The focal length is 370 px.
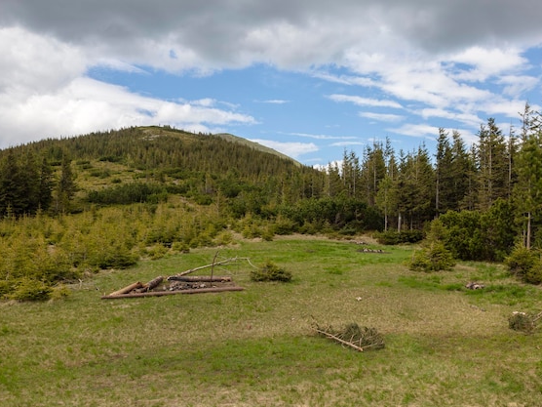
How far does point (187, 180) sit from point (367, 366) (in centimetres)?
7306

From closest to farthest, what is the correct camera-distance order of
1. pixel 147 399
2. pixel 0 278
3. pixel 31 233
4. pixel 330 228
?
pixel 147 399 → pixel 0 278 → pixel 31 233 → pixel 330 228

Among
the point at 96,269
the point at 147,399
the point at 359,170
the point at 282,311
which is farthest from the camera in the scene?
the point at 359,170

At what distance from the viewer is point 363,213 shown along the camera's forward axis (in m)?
52.7

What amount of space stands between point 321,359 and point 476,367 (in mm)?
3988

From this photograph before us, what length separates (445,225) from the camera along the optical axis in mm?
28575

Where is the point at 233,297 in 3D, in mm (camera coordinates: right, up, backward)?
(-1699, -4268, -17074)

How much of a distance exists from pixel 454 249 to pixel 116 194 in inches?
2001

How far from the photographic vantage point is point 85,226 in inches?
1467

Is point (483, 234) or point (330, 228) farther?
point (330, 228)

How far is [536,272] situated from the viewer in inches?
698

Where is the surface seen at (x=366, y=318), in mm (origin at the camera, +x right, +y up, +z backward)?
(3673, -4441, -14263)

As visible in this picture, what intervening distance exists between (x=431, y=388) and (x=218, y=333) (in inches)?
274

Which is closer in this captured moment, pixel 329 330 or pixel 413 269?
pixel 329 330

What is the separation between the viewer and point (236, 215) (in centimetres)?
5645

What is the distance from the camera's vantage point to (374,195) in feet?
214

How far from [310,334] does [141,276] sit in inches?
504

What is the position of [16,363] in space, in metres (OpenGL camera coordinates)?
(-6.62, -4.16, -9.95)

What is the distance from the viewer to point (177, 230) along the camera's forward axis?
37462 mm

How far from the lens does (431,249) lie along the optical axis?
23.9 metres

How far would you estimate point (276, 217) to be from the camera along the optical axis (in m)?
54.6

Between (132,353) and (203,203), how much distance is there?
175 ft

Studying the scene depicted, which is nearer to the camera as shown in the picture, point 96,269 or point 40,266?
point 40,266
